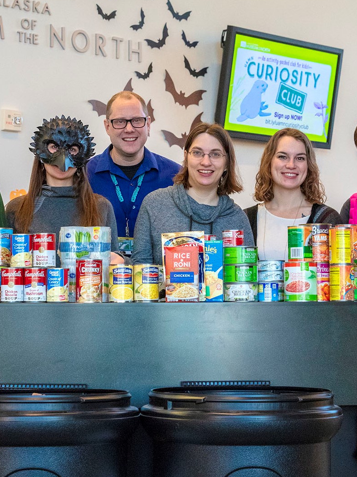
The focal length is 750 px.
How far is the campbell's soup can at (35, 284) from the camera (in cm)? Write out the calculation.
Edge pixels: (35, 267), (35, 302)
True size ≈ 9.9 cm
Size in pixels = 302 - 267 = 35 px
Depth = focal length × true size / size in pixels = 750 × 9.9 / 35 = 212.1 cm
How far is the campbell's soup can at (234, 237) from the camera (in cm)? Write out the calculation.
Edge pixels: (222, 238), (243, 238)
True size ≈ 6.4 cm
Size in pixels = 243 - 222 = 21 px
Depth = focal length × true size / size in pixels = 750 × 6.4 / 21 = 228.6 cm
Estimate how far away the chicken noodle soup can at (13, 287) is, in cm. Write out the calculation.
Edge pixels: (12, 267), (12, 302)
True size ≈ 9.8 cm
Size in pixels = 302 - 267 = 35 px
Depth = focal length × true size / size in pixels = 750 × 9.8 / 35 = 210.0 cm
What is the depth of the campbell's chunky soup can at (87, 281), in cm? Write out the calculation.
Edge pixels: (89, 259), (89, 302)
True size ≈ 12.5 cm
Size in pixels = 302 - 259 = 43 px
Depth = focal length × true size / size in pixels = 750 × 12.5 / 43 = 218.0 cm
